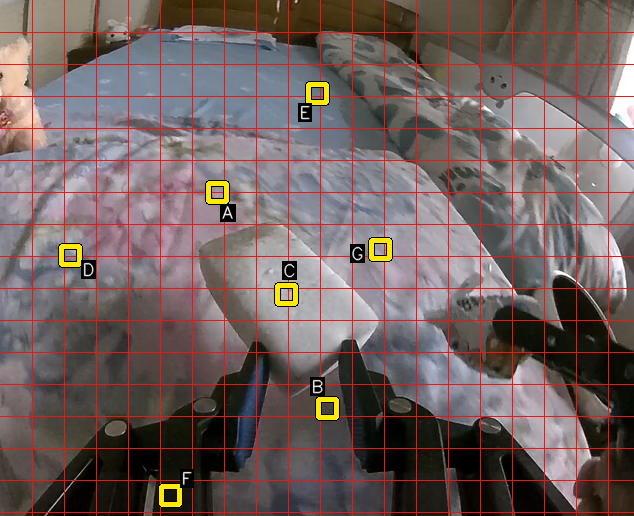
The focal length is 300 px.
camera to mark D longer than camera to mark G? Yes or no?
no
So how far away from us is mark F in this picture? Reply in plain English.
The distance from the camera to mark F is 4.3 cm.
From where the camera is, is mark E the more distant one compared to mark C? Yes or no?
yes
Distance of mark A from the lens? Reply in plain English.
Measured from the camera, mark A is 24.9 cm away.
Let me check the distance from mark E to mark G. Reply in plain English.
distance from mark E to mark G is roughly 81.5 cm
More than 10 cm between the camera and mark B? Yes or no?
yes
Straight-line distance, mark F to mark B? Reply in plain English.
A straight line from mark F to mark B would be 11.4 cm long.
